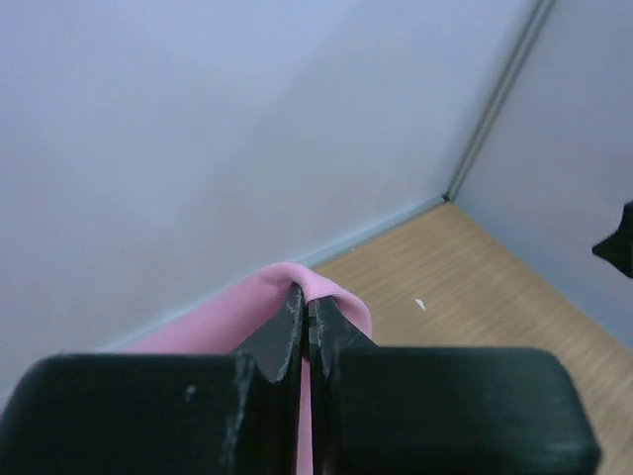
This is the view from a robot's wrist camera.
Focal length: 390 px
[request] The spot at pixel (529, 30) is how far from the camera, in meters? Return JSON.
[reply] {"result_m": 0.74}
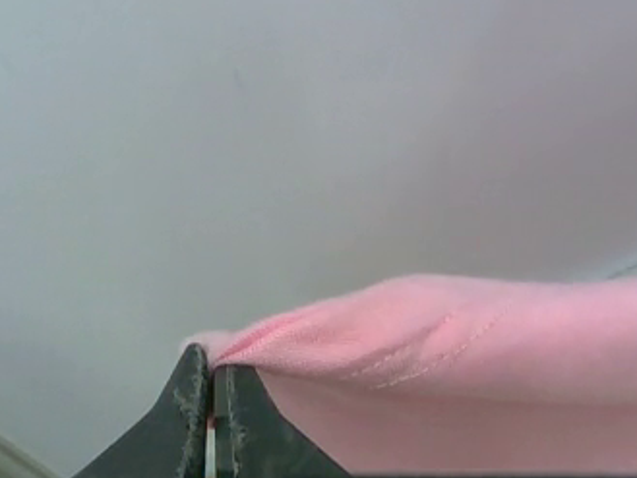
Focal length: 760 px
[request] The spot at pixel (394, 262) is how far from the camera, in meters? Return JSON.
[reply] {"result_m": 0.69}
